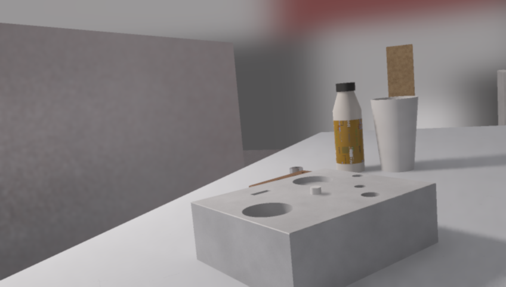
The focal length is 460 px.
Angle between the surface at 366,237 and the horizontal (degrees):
90°
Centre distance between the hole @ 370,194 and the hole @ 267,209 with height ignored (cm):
9 centimetres
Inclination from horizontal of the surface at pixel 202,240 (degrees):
90°
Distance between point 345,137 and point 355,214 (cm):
39 centimetres
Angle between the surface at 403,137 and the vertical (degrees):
5°
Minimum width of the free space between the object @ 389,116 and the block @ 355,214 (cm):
22 centimetres
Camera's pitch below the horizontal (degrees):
7°
